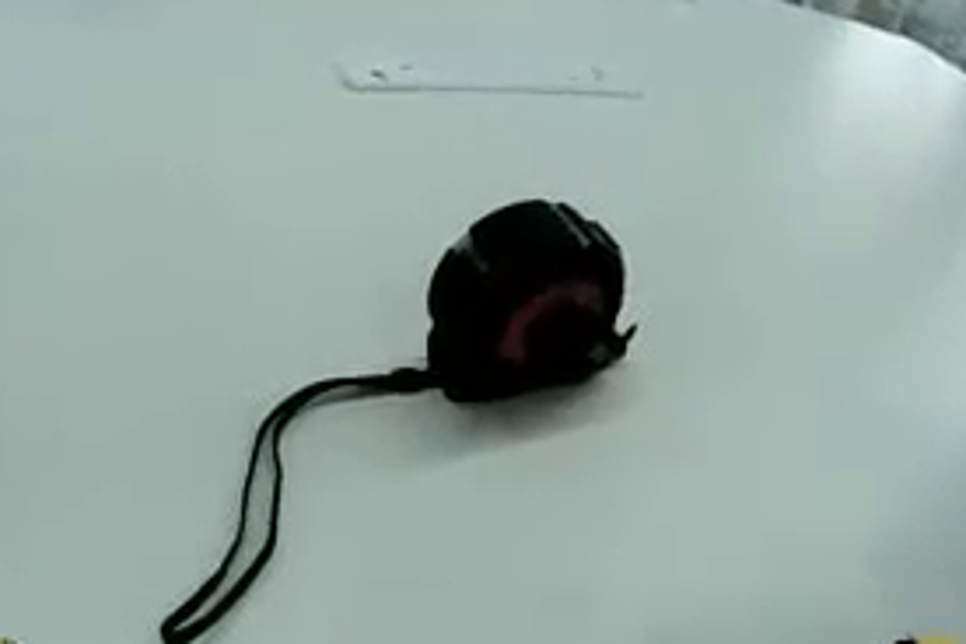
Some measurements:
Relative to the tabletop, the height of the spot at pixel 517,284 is 2.7in.
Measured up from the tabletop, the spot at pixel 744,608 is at 0.0in.
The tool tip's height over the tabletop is 5.1in.
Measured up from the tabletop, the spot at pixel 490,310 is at 2.2in.
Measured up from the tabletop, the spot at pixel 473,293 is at 2.3in.
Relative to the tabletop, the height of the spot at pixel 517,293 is 2.6in.
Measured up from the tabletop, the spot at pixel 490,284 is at 2.6in.
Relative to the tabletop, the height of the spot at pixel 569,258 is 3.2in.
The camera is 9.6in above the tabletop.
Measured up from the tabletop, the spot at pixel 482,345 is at 1.5in.
